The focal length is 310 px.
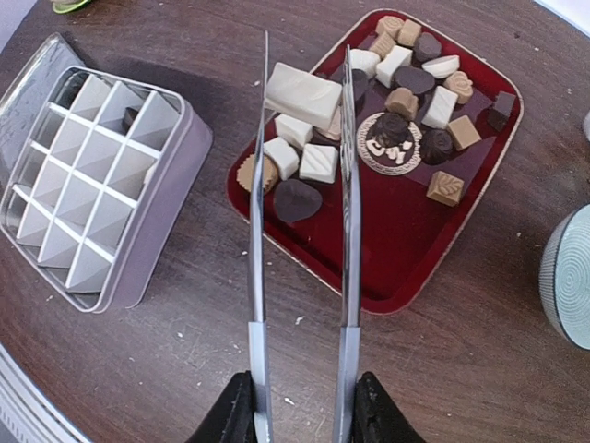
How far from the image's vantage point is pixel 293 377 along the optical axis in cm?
22.3

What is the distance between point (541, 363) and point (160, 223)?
0.350 m

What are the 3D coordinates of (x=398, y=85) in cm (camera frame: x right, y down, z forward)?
(8.1, -10.8, 23.0)

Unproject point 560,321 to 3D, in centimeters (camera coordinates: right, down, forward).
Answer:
(17.7, 7.0, 15.2)

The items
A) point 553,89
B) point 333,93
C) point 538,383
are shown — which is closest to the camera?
point 333,93

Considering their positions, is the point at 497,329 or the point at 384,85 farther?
the point at 384,85

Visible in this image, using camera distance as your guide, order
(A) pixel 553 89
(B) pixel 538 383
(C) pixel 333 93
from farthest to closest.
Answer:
1. (A) pixel 553 89
2. (B) pixel 538 383
3. (C) pixel 333 93

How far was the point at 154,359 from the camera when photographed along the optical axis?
0.236 meters

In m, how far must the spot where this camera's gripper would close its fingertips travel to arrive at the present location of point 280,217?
0.141

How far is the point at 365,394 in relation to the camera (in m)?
0.073

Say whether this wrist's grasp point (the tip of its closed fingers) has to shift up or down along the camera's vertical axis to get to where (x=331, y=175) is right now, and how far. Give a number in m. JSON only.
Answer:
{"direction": "up", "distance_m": 0.086}

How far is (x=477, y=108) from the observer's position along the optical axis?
23.9 centimetres

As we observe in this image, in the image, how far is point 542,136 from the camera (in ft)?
0.753

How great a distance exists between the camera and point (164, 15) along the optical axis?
11.68 inches

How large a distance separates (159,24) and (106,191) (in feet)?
0.740

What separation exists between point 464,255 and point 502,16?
0.284m

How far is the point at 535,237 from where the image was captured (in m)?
0.218

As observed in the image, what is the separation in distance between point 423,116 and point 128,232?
0.248m

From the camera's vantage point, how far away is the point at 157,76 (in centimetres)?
28.0

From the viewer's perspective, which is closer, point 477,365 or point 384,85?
point 477,365

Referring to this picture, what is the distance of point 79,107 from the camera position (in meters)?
0.233

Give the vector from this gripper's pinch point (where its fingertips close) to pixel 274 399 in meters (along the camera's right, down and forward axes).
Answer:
(-0.022, 0.090, 0.129)

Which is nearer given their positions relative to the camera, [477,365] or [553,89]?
[477,365]

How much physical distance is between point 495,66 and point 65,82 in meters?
0.439

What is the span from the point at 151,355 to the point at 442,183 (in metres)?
0.279

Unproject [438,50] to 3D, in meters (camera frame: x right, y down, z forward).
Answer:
(0.125, -0.151, 0.234)

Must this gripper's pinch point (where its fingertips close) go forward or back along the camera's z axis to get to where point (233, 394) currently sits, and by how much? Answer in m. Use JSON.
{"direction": "back", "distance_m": 0.020}
